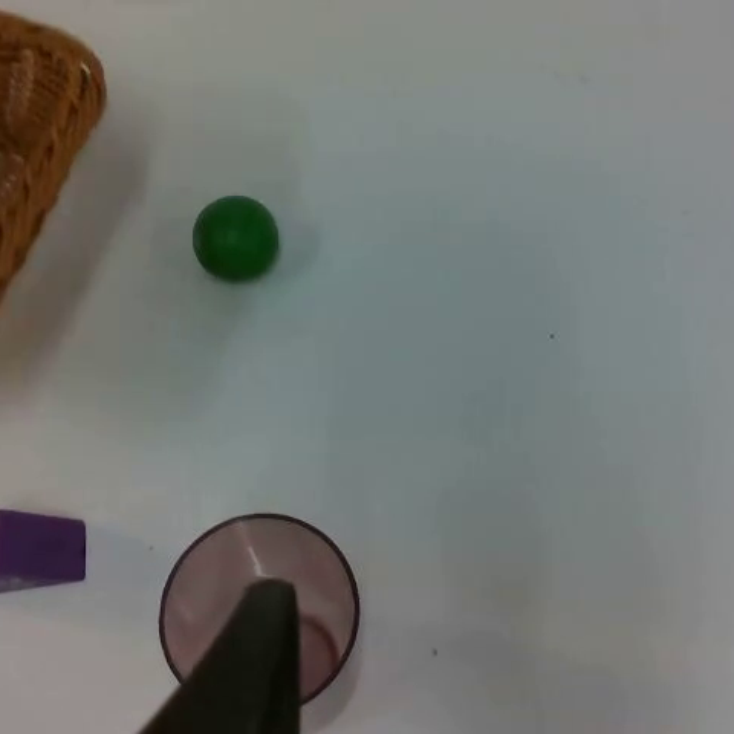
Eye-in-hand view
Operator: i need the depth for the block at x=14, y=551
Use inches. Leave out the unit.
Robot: 16.1
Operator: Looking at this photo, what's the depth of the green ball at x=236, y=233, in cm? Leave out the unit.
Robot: 47.1
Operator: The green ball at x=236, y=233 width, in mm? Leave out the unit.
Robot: 43
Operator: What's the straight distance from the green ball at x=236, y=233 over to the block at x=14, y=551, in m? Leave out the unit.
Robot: 0.186
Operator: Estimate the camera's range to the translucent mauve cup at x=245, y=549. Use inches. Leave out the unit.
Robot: 13.8
